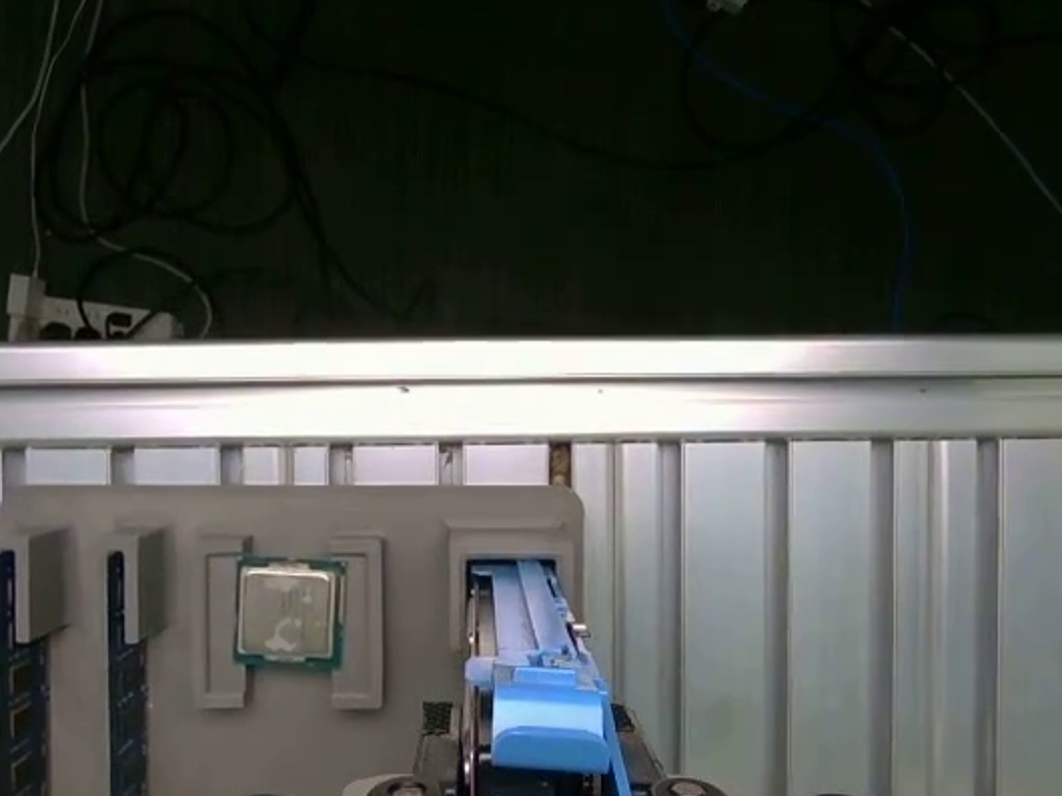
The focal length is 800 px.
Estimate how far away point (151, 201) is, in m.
1.12
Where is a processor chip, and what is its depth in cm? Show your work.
Position in the image: (289, 600)
Edges: (237, 610), (339, 615)
Apparent span = sqrt((339 - 237)**2 + (615 - 610)**2) = 102 px
Actual span ~ 3.5 cm
Distance = focal length * actual span / apparent span = 800 * 3.5 / 102 = 27.5 cm
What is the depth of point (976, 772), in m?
0.30
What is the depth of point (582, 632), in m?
0.18
